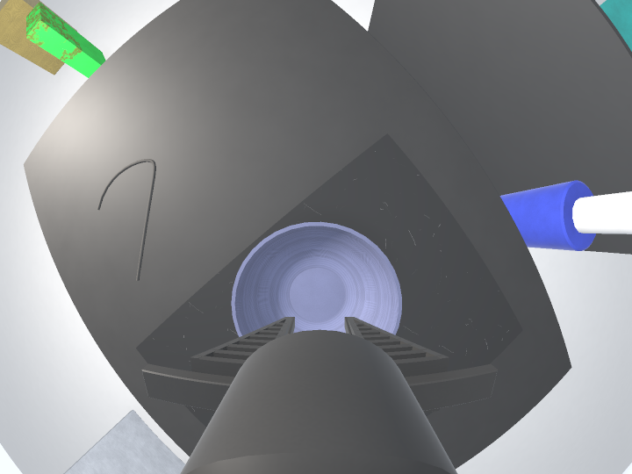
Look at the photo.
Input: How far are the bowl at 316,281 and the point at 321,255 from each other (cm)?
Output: About 2.5 cm
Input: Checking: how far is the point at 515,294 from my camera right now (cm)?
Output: About 26.9 cm
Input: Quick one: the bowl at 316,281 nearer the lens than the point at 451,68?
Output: Yep
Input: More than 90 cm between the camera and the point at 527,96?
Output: Nope
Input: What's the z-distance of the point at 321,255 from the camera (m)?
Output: About 0.263 m
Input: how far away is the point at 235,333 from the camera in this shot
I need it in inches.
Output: About 10.7 in
